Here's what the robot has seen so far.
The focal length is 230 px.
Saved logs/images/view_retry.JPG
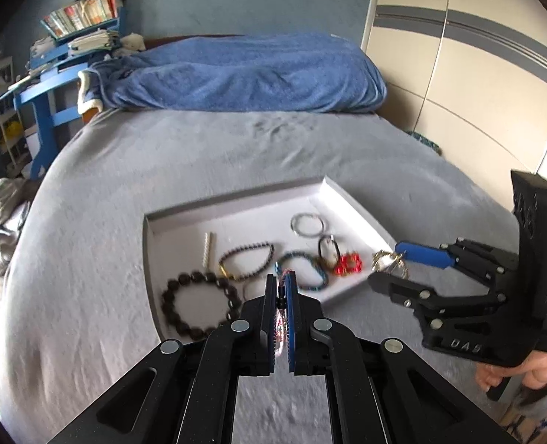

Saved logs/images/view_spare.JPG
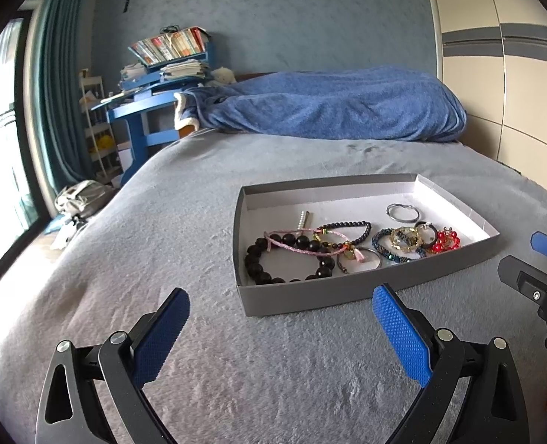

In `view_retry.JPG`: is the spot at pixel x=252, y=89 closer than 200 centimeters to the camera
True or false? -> true
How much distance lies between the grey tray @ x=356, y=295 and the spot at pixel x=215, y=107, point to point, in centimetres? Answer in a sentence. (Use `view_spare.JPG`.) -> The distance is about 98.8 centimeters.
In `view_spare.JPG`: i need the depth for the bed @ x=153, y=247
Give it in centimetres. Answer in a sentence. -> The bed @ x=153, y=247 sits about 25.3 centimeters away.
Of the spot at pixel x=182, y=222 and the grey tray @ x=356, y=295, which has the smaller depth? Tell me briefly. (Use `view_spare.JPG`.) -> The grey tray @ x=356, y=295, it seems.
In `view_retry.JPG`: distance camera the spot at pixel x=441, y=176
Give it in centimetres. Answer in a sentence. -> That's 55.8 centimeters.
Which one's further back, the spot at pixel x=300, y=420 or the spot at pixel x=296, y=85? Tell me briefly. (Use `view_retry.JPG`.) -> Farther: the spot at pixel x=296, y=85
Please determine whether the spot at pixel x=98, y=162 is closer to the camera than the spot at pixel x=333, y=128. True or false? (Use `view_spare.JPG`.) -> false
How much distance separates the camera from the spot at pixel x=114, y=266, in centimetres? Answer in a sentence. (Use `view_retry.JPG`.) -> The depth is 23.8 centimeters.
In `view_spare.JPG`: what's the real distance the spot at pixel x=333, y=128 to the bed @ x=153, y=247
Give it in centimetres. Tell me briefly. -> Just about 84.8 centimeters.
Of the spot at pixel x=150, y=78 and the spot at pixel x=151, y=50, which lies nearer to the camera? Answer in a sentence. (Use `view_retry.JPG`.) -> The closer one is the spot at pixel x=150, y=78.
